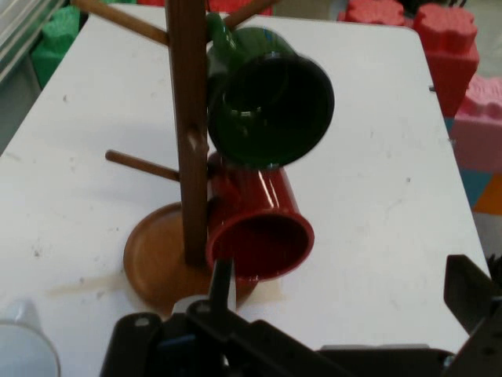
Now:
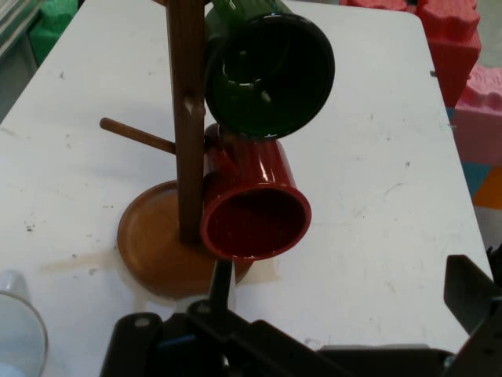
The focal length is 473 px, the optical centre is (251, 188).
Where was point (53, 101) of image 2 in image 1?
[58, 125]
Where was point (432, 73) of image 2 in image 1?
[431, 88]
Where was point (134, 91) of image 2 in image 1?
[137, 112]
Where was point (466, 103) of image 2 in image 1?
[465, 113]
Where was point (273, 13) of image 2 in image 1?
[273, 52]
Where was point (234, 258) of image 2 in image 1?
[240, 281]
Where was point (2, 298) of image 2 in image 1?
[14, 329]
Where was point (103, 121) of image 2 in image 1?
[108, 153]
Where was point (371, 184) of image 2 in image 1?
[372, 201]
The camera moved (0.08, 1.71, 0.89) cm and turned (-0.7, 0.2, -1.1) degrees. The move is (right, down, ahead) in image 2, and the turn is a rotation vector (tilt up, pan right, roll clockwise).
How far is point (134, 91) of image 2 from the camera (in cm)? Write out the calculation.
Same point in image 1: (137, 112)
Lens distortion: small
With the camera's turn undone = (137, 112) rotated by (0.7, -0.2, 1.1) degrees = (137, 104)
Disparity in y = 104 - 91 = 13 px
Pixels from centre = 104 - 188 = -84 px
Depth = (focal length × move down - pixels from centre × move ahead) / disparity = (473 × 1.71 - (-84) × 0.89) / 13 = (808.83 - (-74.76)) / 13 = 883.59 / 13 = 68.0 cm
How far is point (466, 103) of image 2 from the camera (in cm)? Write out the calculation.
Same point in image 1: (465, 113)
Lens distortion: small
With the camera's turn undone = (465, 113) rotated by (0.7, -0.2, 1.1) degrees = (465, 111)
Disparity in y = 111 - 103 = 8 px, too small to triangulate
Depth by eye ≈ 110.2 cm
